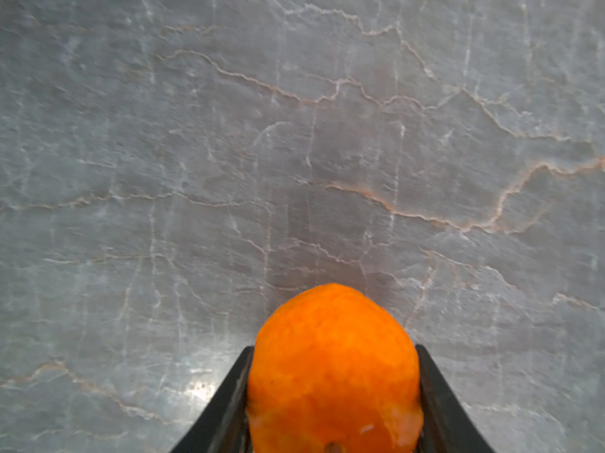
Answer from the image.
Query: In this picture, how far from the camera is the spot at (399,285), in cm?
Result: 11.4 centimetres
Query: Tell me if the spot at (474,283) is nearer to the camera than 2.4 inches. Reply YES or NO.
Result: NO
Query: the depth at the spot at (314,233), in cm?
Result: 11.2 centimetres
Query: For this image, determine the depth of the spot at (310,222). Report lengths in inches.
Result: 4.4 inches
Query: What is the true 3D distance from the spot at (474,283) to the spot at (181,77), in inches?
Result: 6.1 inches
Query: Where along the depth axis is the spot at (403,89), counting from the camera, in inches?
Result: 4.2 inches
